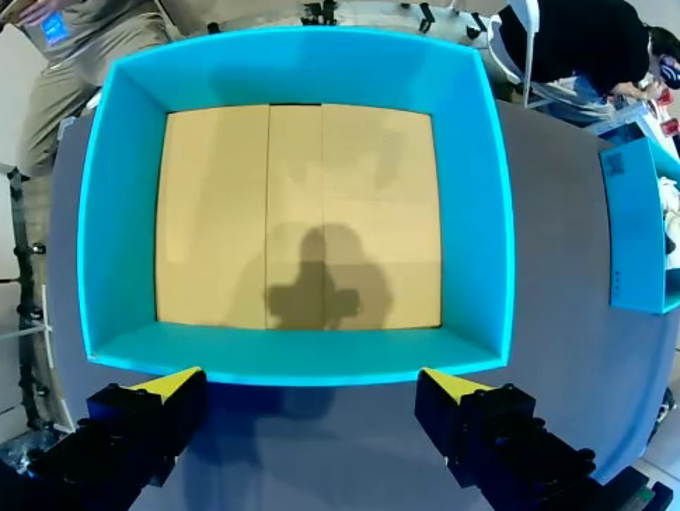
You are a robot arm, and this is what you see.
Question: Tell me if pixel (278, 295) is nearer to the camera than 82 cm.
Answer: yes

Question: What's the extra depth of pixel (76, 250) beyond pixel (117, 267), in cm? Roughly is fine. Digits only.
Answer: 7

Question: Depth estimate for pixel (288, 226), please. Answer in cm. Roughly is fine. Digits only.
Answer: 34

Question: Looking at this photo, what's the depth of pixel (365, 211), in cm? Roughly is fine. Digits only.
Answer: 34

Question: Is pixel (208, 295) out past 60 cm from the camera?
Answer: no

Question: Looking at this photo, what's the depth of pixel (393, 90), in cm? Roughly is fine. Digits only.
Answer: 31

